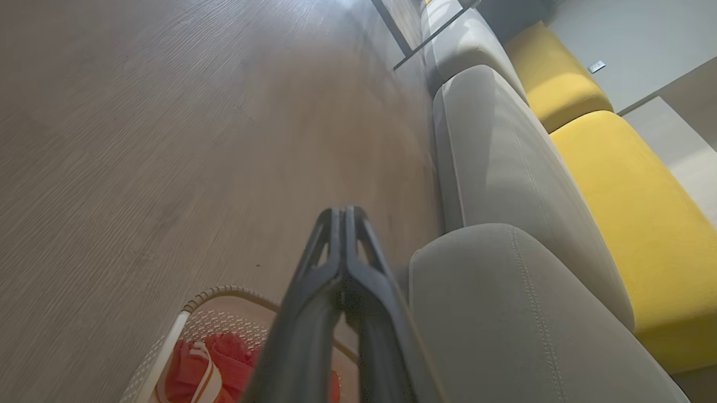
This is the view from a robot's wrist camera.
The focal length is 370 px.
Query: If I drew a straight line from the spot at pixel (262, 137) to the basket at (202, 315), how long would it be in cm? Roughly is fine. Say it as you would aloud.
Result: forty-nine centimetres
Query: If I drew a straight line from the spot at pixel (396, 51) to the spot at pixel (200, 113), how long would it be in cm? Roughly is fine. Say it as you would aloud.
Result: one hundred thirty-six centimetres
Query: If I drew a straight line from the spot at pixel (222, 328) to the spot at pixel (308, 173), how long would it be in cm? Roughly is fine. Say it as you would aloud.
Result: forty-eight centimetres
